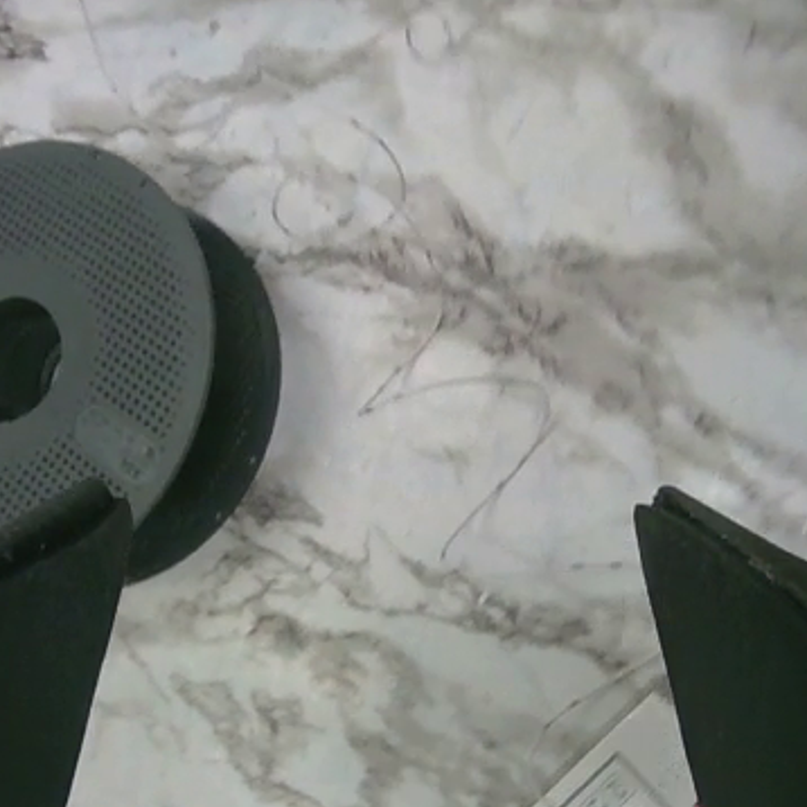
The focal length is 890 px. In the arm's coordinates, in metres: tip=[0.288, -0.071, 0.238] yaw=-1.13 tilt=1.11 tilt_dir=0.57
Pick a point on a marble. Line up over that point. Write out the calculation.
Marble: at (582, 222)
Spot straight below the gripper: (552, 562)
Offset right in the picture ≈ 0.022 m
Offset up in the picture ≈ 0.145 m
Picture right, in the arm's axes = (cos(yaw), sin(yaw)) = (cos(-1.13), sin(-1.13)) = (0.427, -0.904)
Picture up, in the arm's axes = (-sin(yaw), cos(yaw)) = (0.904, 0.427)
Move = offset right × picture right + offset up × picture up = 0.022 × (0.427, -0.904) + 0.145 × (0.904, 0.427) = (0.140, 0.042) m
New position = tip + move = (0.288, -0.071) + (0.140, 0.042) = (0.428, -0.029) m
Distance to move = √(0.140² + 0.042²) = 0.146 m
Lined up before moving (within 0.02 m)? 0.146 ≥ 0.02, so no
